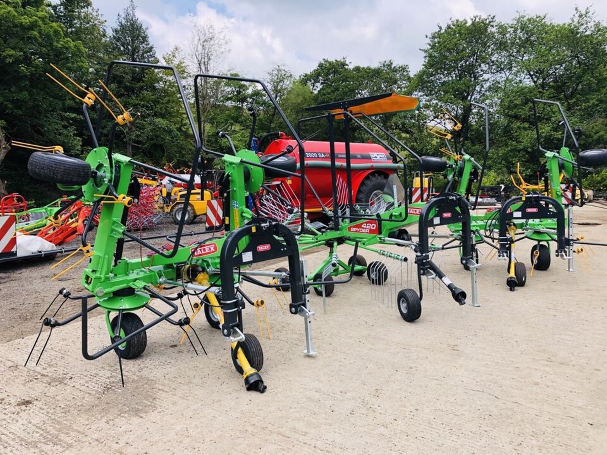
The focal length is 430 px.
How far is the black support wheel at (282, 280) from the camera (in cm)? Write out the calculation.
Endpoints: (281, 267), (283, 291)
Actual span ≈ 25.7 cm
Span in the image = √((283 − 281)² + (291 − 267)²) = 24 px
Depth = focal length × actual span / span in the image = 430 × 25.7 / 24 = 460.5 cm
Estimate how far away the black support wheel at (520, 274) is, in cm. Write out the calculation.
Endpoints: (520, 261), (520, 287)
Actual span ≈ 31.3 cm
Span in the image = 287 − 261 = 26 px
Depth = focal length × actual span / span in the image = 430 × 31.3 / 26 = 517.7 cm
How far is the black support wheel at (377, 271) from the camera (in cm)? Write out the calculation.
Endpoints: (377, 260), (377, 285)
Actual span ≈ 32.2 cm
Span in the image = 285 − 260 = 25 px
Depth = focal length × actual span / span in the image = 430 × 32.2 / 25 = 553.8 cm
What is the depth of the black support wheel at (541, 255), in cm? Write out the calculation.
Endpoints: (540, 243), (540, 270)
Actual span ≈ 39.4 cm
Span in the image = 270 − 243 = 27 px
Depth = focal length × actual span / span in the image = 430 × 39.4 / 27 = 627.5 cm
